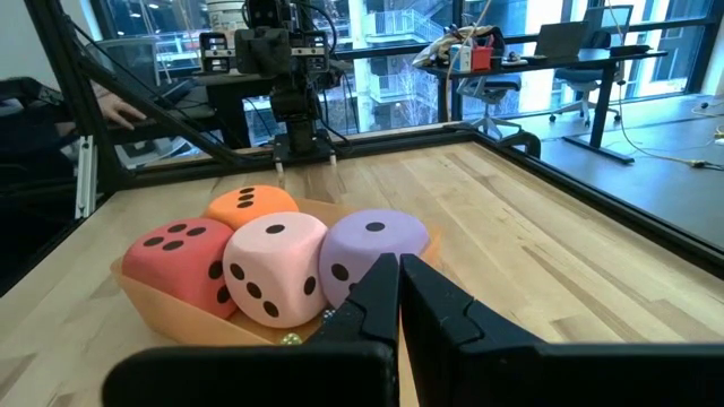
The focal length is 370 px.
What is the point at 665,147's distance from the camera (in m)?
3.025

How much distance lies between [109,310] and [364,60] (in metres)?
3.179

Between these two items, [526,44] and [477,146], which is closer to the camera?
[477,146]

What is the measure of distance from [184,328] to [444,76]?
2462 mm

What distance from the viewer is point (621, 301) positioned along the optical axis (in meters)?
0.324

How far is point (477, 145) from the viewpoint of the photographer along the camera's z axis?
2.481 ft

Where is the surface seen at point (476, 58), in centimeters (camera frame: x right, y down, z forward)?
(69.5, -93.5, 235.1)

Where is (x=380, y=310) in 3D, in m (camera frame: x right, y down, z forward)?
(0.002, 0.020, 0.069)

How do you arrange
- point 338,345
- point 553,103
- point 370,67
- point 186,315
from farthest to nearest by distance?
point 553,103, point 370,67, point 186,315, point 338,345

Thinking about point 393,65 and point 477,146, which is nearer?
point 477,146

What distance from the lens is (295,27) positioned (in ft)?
1.982

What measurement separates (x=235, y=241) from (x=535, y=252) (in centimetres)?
31.3

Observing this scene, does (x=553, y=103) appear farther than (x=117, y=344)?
Yes

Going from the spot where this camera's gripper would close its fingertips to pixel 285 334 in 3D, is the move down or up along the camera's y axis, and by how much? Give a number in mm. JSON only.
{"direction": "down", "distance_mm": 98}

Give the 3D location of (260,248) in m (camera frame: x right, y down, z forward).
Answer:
(-0.092, 0.039, 0.306)

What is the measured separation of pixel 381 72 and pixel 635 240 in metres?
3.120

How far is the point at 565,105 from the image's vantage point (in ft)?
12.542

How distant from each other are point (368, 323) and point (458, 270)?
1.115 ft

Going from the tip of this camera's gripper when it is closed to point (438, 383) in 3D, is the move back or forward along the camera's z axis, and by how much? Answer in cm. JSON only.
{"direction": "back", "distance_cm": 4.2}

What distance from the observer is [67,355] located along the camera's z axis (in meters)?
0.316

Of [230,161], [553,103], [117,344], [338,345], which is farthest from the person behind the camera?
[553,103]

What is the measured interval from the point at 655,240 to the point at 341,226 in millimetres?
350

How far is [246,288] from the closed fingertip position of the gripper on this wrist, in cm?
24.5

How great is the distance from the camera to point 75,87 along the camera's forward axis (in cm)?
59.7

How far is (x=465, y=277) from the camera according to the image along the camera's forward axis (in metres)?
0.373

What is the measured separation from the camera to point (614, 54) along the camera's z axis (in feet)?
9.046

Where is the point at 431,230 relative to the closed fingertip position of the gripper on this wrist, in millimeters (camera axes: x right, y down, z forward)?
(64, 15, 332)
